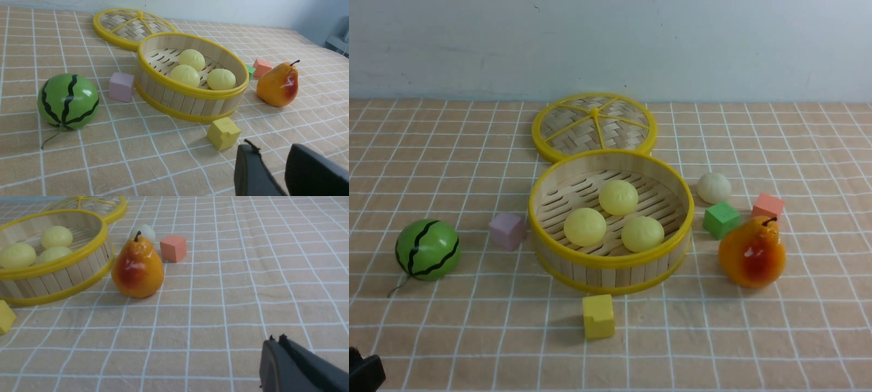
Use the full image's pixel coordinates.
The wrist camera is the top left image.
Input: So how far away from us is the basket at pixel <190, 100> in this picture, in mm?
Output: 403
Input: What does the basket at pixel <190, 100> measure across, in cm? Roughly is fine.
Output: 20
